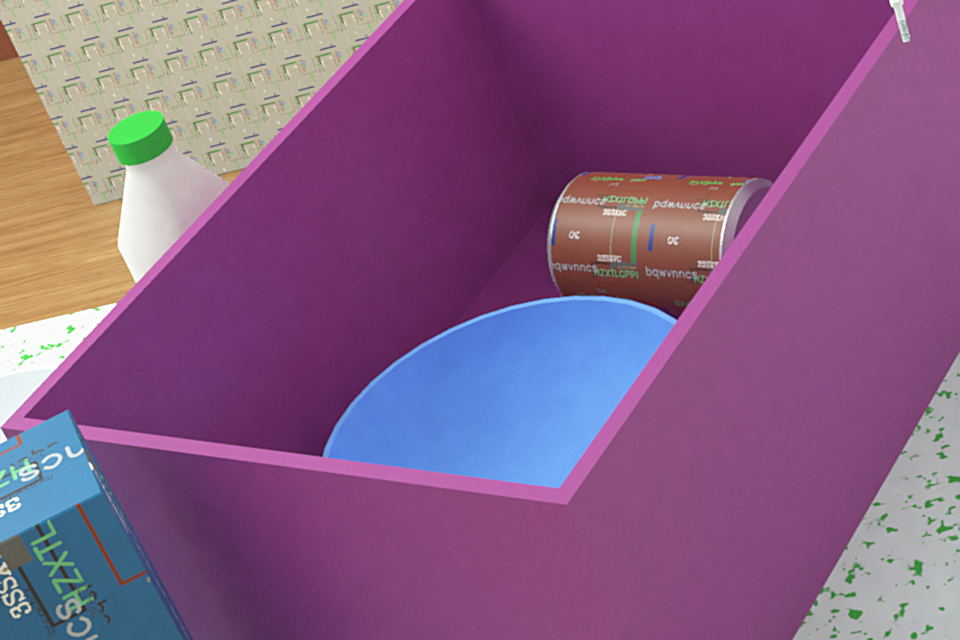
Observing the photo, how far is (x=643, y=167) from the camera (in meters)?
1.31

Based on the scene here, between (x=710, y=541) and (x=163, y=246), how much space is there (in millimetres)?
367

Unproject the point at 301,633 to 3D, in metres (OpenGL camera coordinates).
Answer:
(-0.077, -0.136, -1.027)

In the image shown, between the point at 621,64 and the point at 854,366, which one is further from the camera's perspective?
the point at 621,64

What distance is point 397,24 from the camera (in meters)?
1.24

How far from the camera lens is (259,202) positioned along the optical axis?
116.3cm

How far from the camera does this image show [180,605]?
1065 mm

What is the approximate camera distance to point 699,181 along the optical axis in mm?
1199

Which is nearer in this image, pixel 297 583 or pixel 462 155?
pixel 297 583

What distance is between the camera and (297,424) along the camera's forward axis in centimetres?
119.9

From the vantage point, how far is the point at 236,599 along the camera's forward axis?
1.04 m

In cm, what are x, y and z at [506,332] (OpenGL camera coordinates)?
(1.3, -0.6, -118.7)

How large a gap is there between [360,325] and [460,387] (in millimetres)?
76

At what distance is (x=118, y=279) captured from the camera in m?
3.27

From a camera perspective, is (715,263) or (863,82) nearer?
(863,82)

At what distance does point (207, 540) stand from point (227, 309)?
0.17 meters

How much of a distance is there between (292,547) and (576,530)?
0.517ft
